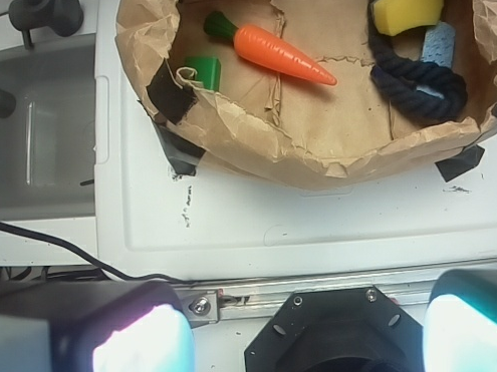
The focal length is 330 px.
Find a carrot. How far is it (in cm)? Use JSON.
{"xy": [280, 51], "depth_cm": 27.5}
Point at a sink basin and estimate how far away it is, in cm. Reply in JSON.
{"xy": [41, 140], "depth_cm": 32.8}
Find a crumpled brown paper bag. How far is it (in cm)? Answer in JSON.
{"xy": [290, 154], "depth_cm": 17.1}
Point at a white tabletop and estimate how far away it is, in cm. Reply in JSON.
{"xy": [321, 216], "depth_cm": 29.3}
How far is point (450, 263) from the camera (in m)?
0.29
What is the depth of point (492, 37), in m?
0.19
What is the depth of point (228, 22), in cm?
29.3
